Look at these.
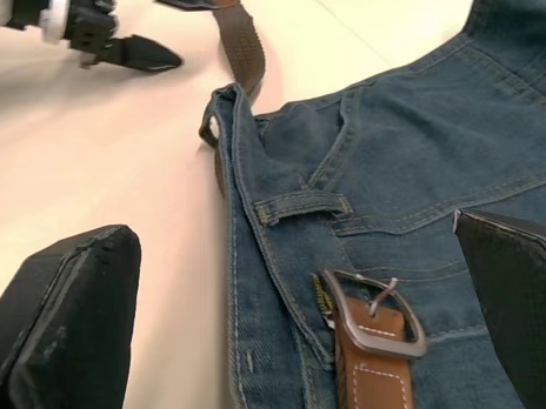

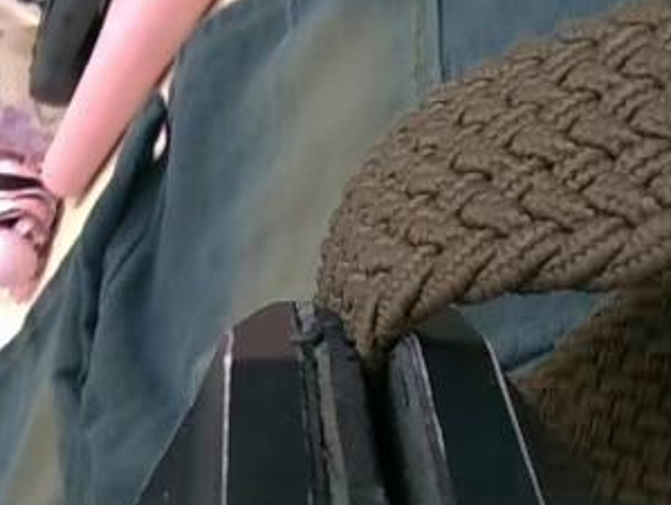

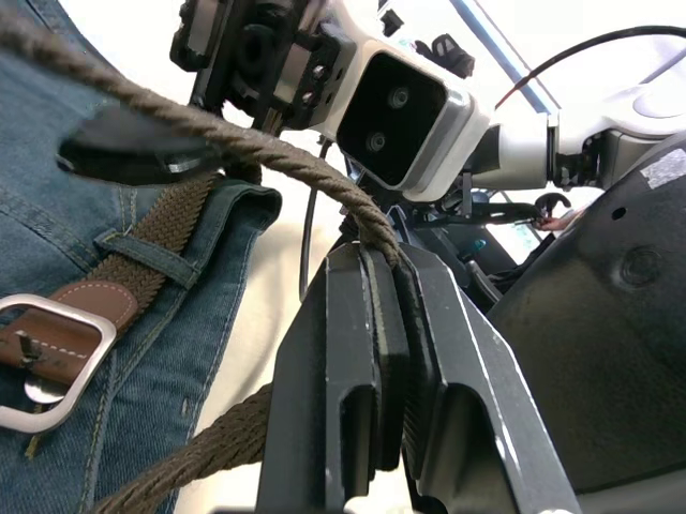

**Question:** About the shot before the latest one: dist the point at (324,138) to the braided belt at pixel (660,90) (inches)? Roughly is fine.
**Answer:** Close to 9 inches.

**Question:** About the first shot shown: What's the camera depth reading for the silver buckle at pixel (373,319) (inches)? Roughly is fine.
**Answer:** The depth is 7 inches.

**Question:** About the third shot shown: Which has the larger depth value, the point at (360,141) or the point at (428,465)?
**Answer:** The point at (360,141), it's more distant.

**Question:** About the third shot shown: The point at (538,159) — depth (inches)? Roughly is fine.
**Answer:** 13 inches or so.

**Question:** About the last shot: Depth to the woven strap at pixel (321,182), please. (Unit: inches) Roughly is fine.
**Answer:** The camera is 3 inches from the woven strap at pixel (321,182).

